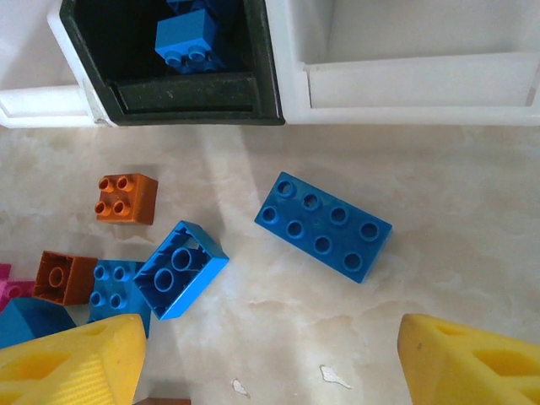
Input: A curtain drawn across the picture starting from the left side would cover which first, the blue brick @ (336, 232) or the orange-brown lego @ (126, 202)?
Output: the orange-brown lego
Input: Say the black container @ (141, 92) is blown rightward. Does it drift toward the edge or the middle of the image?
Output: the middle
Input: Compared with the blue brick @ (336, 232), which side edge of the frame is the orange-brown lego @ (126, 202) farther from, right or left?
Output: right
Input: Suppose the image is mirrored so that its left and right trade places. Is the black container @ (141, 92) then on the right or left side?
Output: right
